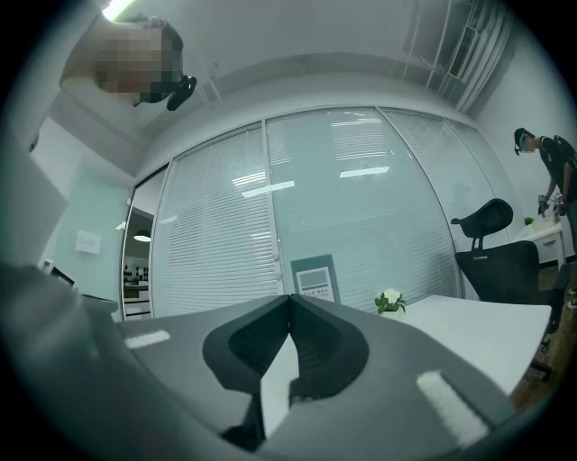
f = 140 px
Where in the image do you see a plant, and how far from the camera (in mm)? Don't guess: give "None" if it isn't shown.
389,302, 408 millimeters

